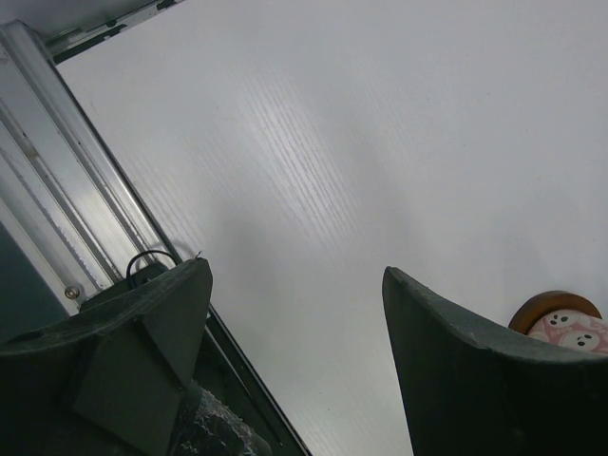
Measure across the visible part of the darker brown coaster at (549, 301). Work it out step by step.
Real size ~ 7.8 cm
Edge pixels: (513, 317), (589, 301)
Size in the image = sqrt((589 - 513)**2 + (317 - 301)**2) = 78 px
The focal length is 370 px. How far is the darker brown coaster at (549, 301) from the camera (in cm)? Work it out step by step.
Depth = focal length * real size / size in the image = 370 * 7.8 / 78 = 37.0 cm
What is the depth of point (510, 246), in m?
0.350
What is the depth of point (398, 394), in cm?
34.5
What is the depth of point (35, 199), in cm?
27.0
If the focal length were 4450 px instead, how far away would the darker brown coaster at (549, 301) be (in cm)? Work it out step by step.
Depth = focal length * real size / size in the image = 4450 * 7.8 / 78 = 445.0 cm
